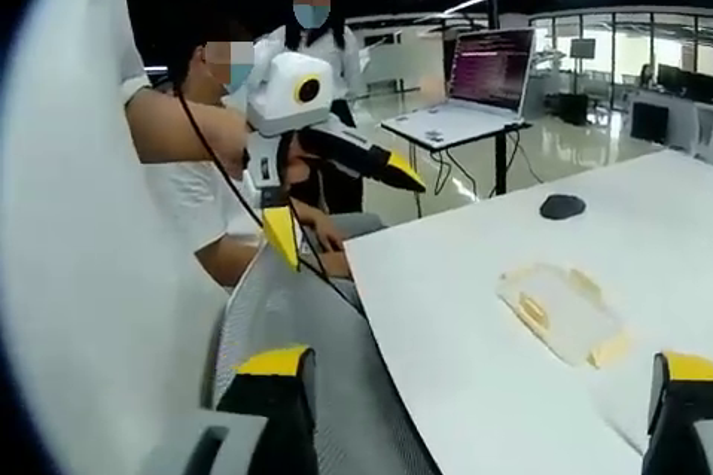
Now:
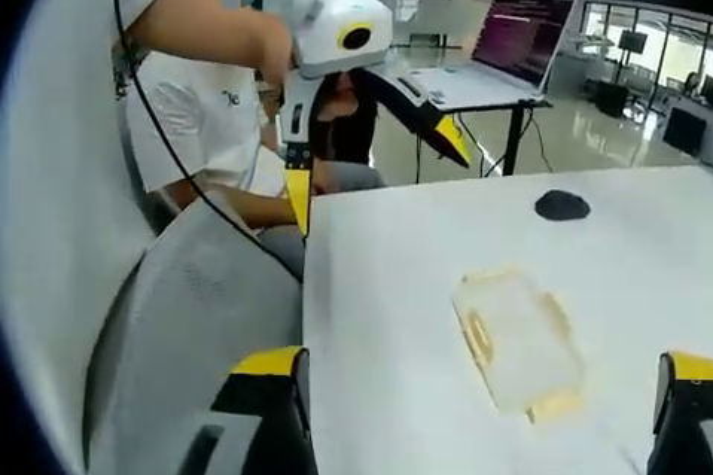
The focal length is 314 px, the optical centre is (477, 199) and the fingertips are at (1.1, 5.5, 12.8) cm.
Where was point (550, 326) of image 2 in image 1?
[583, 295]
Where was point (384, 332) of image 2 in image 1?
[450, 330]
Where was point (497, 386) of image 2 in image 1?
[558, 345]
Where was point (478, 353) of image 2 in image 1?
[534, 325]
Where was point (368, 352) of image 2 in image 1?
[442, 349]
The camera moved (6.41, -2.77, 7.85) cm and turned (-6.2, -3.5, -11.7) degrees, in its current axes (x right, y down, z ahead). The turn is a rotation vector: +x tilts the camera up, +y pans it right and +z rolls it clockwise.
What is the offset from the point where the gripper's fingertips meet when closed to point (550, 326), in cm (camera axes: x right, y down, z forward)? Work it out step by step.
Same point in image 1: (583, 295)
Lens distortion: small
Without the rotation = (583, 295) rotated by (6.2, 3.5, 11.7) degrees = (583, 282)
Disparity in y = 282 - 326 = -44 px
Pixels from centre = 282 - 199 = 83 px
Depth = (focal length * move down - pixels from centre * move ahead) / disparity = (314 * (-2.77) - 83 * 7.85) / (-44) = (-869.78 - 651.55) / (-44) = -1521.33 / (-44) = 34.6 cm
Right of the camera: about 8.6 cm
Down from the camera: about 15.1 cm
From the fingertips = (right, down, depth) - fingertips = (8.6, 15.1, 34.6) - (1.1, 5.5, 12.8) = (7.5, 9.6, 21.8) cm
If I closed now, would that point be between the fingertips? no
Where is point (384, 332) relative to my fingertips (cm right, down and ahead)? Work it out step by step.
Same point in image 1: (450, 330)
Lens distortion: too large to triangulate
Estimated depth: about 31.1 cm
Right of the camera: about -10.2 cm
Down from the camera: about 14.6 cm
From the fingertips = (right, down, depth) - fingertips = (-10.2, 14.6, 31.1) - (1.1, 5.5, 12.8) = (-11.3, 9.1, 18.3) cm
If I closed now, would that point be between the fingertips? no
